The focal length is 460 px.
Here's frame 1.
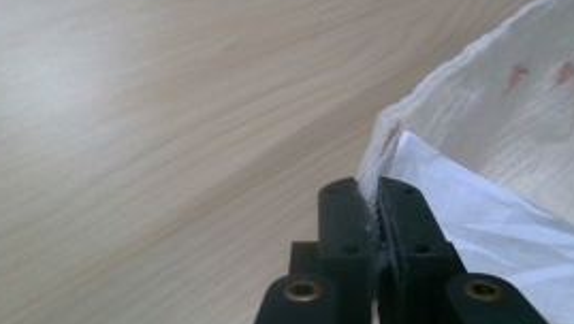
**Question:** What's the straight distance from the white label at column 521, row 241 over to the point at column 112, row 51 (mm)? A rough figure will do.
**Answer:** 269 mm

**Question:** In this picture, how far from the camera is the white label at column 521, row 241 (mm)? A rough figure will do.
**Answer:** 240 mm

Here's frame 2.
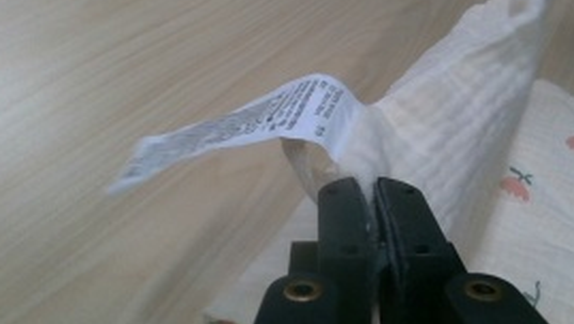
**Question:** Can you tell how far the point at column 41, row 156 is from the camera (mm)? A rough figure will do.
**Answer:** 243 mm

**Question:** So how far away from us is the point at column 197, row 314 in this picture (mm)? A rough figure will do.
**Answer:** 192 mm

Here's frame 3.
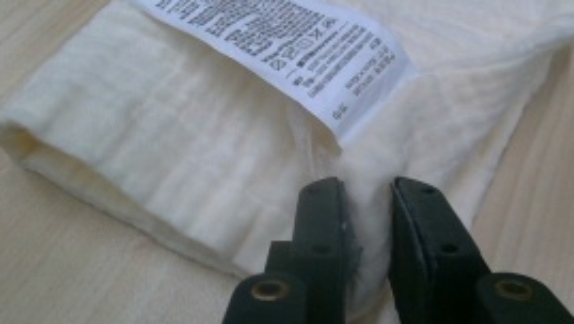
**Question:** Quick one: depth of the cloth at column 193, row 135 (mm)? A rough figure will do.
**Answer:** 109 mm

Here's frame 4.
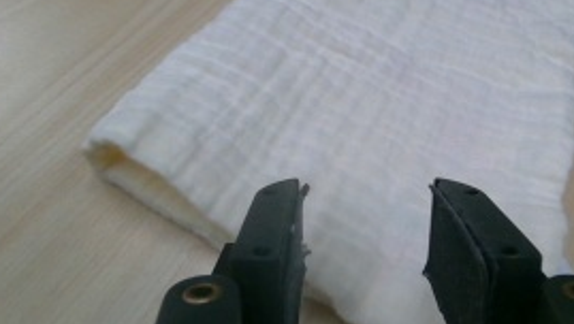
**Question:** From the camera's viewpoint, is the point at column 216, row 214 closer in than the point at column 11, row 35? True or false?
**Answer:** True

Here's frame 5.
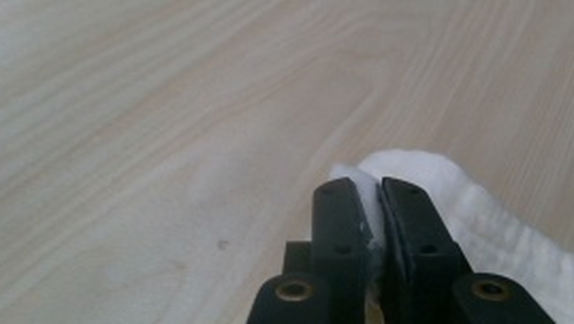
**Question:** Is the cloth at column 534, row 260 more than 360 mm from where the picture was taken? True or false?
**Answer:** False

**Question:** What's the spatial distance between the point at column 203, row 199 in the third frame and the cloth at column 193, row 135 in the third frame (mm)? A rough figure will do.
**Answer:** 17 mm

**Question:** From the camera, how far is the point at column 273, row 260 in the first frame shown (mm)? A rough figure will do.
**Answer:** 213 mm

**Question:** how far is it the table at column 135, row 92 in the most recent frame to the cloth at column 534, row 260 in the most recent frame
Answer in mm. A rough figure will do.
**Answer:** 157 mm

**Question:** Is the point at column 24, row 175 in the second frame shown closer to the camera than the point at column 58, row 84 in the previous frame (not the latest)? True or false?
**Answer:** False

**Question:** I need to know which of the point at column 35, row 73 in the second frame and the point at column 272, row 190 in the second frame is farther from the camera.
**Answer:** The point at column 35, row 73 in the second frame

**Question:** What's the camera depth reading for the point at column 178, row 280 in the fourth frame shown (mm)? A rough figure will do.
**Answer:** 136 mm

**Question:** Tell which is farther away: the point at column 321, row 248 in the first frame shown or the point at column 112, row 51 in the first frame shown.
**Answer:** The point at column 112, row 51 in the first frame shown

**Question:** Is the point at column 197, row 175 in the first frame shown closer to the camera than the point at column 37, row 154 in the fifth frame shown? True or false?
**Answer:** False

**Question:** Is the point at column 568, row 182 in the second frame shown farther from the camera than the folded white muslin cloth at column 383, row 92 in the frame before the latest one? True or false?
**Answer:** True

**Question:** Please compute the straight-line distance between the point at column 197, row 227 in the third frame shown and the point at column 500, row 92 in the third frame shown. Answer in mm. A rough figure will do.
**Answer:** 91 mm

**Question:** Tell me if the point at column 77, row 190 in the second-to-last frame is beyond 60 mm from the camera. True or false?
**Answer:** True

